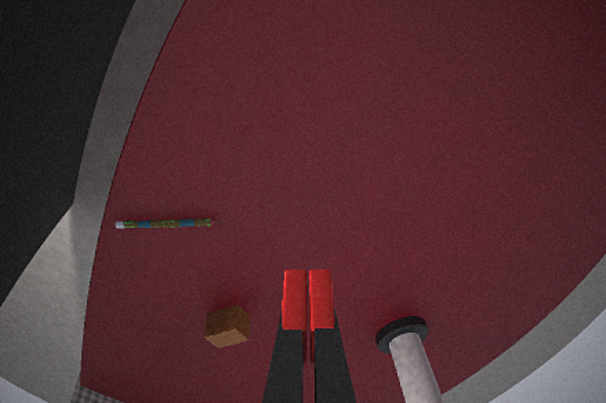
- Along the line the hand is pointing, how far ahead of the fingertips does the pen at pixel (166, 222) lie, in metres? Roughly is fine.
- approximately 0.18m
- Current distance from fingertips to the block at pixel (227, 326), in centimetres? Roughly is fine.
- approximately 32cm
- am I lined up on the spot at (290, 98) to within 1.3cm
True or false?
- false
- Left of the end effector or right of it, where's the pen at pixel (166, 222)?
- left
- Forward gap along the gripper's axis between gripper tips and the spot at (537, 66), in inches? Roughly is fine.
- approximately 8in
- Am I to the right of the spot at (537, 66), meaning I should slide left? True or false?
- false
